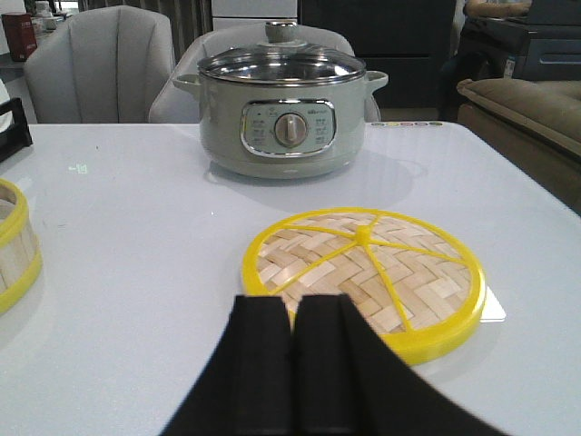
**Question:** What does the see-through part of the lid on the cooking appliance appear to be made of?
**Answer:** It appears to be made of glass.

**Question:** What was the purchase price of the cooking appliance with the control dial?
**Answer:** The price of the appliance cannot be determined from the photo.

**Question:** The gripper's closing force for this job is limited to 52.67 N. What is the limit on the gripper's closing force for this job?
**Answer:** 52.67 N.

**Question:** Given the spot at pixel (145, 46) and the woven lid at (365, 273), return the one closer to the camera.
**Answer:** the woven lid at (365, 273)

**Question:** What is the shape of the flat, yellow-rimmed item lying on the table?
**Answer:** Round, like a disc.

